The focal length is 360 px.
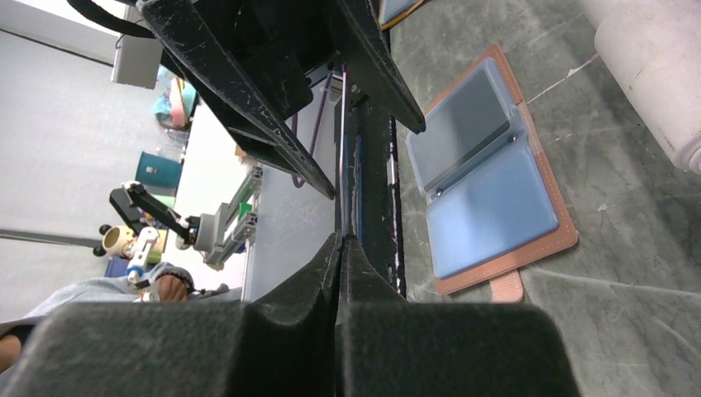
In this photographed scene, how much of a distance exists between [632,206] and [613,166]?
23 mm

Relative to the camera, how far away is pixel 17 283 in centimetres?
206.7

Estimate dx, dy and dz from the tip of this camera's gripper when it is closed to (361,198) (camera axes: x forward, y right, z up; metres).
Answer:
(0.250, 0.011, 0.016)

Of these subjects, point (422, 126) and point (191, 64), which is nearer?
point (191, 64)

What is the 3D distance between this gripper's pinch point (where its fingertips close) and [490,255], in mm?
117

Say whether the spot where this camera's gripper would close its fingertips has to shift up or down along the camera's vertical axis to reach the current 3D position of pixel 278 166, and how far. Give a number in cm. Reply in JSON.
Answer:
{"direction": "up", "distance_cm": 3.6}

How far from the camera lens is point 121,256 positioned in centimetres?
220.0

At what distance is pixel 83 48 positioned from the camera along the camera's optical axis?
2.843m

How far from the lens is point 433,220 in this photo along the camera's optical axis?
0.273 metres

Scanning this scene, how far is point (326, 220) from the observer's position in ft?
1.527

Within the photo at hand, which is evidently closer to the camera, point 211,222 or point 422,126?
point 422,126

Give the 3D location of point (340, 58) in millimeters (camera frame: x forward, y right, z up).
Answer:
(233, -10, 90)

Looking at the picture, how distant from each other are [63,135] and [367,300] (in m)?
3.251

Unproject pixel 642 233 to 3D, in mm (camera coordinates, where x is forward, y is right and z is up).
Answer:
(162, 130, -17)

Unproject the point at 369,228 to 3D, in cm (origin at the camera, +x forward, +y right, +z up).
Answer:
(37.0, 1.3, -3.3)

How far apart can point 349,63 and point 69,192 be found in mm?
2906

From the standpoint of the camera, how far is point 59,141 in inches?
98.20

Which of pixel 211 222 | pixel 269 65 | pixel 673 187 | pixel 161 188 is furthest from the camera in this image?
pixel 161 188

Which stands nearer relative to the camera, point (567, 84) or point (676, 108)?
point (676, 108)

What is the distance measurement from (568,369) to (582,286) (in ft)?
0.593

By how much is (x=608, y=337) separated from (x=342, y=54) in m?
0.206

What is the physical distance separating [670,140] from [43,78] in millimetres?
3585

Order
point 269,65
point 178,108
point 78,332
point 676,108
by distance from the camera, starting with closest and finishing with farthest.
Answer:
point 78,332
point 676,108
point 269,65
point 178,108

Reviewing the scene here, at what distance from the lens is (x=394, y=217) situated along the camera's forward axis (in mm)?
337

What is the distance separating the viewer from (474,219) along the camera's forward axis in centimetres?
23.9

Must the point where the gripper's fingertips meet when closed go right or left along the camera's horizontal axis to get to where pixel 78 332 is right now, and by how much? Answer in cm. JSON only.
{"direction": "left", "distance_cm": 1.9}

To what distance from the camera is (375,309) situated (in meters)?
0.033
